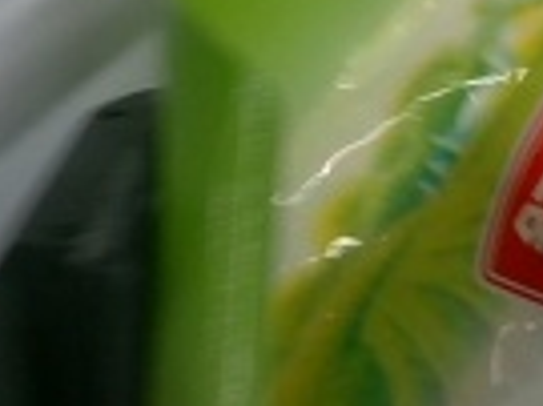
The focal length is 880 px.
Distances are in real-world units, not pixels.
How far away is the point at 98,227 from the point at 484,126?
44 mm

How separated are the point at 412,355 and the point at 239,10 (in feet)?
0.131

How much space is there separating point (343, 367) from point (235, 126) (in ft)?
0.087

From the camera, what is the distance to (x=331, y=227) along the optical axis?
90mm

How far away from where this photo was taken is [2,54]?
0.113 metres

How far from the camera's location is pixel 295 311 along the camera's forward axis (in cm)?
8.8

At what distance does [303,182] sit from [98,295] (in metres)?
0.027

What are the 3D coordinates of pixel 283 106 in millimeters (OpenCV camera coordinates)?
(1, -10, 88)

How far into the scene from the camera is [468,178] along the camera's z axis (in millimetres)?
93

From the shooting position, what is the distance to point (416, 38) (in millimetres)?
94

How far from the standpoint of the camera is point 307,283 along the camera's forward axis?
0.291 ft

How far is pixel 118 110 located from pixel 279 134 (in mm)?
24

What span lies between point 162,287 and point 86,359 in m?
0.013

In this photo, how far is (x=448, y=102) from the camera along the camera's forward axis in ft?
0.308

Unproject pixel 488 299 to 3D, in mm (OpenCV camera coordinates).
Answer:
(23, 10, 93)

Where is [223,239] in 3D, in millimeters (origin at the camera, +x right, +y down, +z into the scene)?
(-4, 3, 83)

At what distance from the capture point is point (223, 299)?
8.1 cm

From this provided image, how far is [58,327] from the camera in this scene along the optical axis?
0.237 feet
